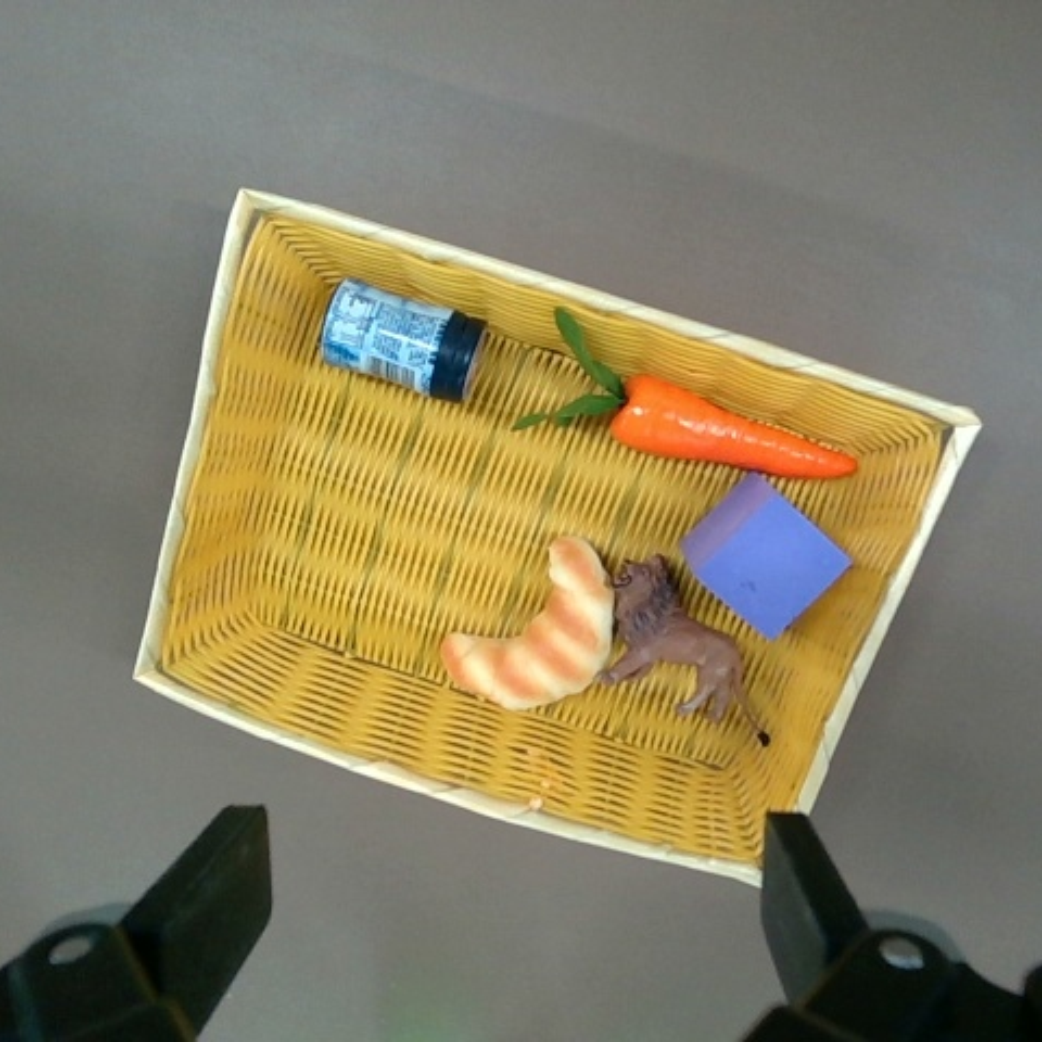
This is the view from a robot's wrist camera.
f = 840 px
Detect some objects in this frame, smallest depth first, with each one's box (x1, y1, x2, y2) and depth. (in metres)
- blue bottle: [321, 280, 484, 402]; 0.431 m
- purple block: [682, 473, 851, 638]; 0.439 m
- orange toy carrot: [514, 308, 857, 480]; 0.451 m
- toy croissant: [441, 536, 614, 710]; 0.482 m
- brown lion figurine: [597, 556, 771, 745]; 0.483 m
- yellow wicker basket: [137, 191, 979, 881]; 0.511 m

